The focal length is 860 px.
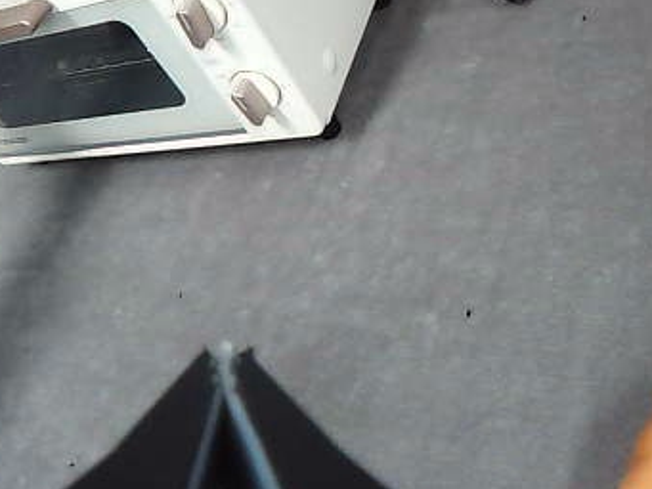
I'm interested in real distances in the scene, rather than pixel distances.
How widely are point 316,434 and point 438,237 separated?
44.8 cm

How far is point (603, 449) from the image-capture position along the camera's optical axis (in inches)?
16.93

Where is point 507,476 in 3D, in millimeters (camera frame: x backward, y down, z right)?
(-441, 113, 87)

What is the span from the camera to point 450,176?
0.57 metres

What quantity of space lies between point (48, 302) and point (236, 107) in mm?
229

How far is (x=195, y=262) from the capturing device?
0.63 metres

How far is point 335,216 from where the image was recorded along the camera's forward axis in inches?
23.35

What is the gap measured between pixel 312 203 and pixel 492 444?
22.3 cm

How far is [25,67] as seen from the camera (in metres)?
0.65

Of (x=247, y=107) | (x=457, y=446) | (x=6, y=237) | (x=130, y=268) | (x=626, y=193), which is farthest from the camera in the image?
(x=6, y=237)

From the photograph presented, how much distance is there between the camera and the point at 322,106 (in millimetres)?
600

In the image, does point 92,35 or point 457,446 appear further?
point 92,35

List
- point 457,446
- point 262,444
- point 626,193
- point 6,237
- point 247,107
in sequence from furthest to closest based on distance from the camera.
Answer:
1. point 6,237
2. point 247,107
3. point 626,193
4. point 457,446
5. point 262,444

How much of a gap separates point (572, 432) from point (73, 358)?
13.95 inches

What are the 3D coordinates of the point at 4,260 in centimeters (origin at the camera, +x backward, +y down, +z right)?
(-73.5, 1.5, -28.2)

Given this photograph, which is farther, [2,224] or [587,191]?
[2,224]

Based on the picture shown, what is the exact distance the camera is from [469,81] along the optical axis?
2.017ft

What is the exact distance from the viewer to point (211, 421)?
105 mm

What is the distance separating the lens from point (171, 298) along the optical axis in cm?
61.6

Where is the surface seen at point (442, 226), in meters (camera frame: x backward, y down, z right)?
(-0.549, -0.012, 0.072)

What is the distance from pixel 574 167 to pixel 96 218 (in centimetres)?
38.6

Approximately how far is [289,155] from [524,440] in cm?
29.0

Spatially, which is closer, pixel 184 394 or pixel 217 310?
pixel 184 394
